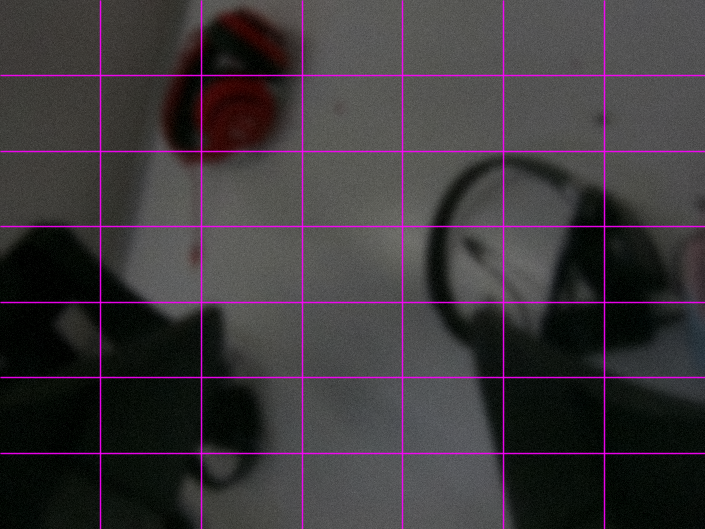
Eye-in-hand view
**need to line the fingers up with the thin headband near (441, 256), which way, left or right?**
Right, judging by the image.

